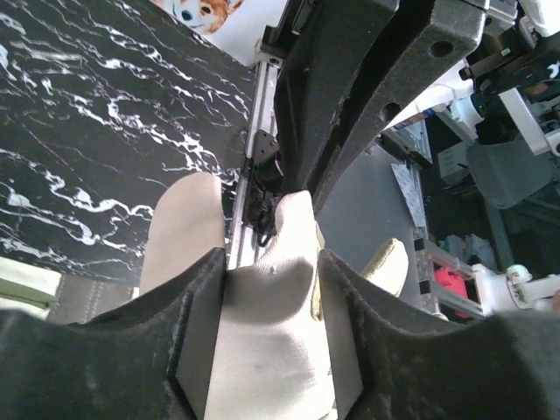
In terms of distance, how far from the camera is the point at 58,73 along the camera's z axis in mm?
434

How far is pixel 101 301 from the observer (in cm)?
36.6

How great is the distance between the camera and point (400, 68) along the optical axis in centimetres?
13.1

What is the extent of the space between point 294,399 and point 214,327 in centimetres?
6.7

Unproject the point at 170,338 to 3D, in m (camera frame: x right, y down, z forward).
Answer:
(-0.021, 0.026, 0.071)

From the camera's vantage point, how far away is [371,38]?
12.3 centimetres

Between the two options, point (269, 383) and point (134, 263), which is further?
point (134, 263)

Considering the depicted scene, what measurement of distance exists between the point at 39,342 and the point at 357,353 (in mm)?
63

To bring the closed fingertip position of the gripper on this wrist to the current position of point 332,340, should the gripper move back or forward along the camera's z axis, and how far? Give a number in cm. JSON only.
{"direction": "back", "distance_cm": 3.7}

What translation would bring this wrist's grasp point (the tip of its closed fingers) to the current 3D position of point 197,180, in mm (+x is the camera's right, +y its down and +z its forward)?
(-39, -36, 32)

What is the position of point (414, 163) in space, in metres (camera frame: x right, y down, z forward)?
(0.425, -0.151, 1.030)

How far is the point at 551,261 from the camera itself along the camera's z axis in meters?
2.618

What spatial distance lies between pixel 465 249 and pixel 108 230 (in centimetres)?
290.1

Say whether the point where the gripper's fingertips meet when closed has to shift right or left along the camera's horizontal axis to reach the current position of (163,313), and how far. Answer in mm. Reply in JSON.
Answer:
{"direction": "left", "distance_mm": 24}

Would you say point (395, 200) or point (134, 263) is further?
point (395, 200)

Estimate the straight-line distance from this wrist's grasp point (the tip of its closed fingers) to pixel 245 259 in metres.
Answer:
0.375

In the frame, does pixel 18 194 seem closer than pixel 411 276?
Yes

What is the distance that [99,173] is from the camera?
0.422 m

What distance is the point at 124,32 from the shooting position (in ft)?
1.721

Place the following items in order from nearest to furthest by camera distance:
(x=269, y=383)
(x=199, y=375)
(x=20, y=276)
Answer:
1. (x=199, y=375)
2. (x=269, y=383)
3. (x=20, y=276)

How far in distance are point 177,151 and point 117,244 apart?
6.68 inches

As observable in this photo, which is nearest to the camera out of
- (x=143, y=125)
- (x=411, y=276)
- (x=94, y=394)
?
(x=94, y=394)

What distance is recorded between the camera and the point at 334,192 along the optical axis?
2.350ft

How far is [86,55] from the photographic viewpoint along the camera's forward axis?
18.47 inches

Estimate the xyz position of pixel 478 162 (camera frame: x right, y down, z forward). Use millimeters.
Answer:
(1096, -272, 1819)

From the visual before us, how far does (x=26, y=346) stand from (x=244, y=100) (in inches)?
25.78

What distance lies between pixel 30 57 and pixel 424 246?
33.40 inches
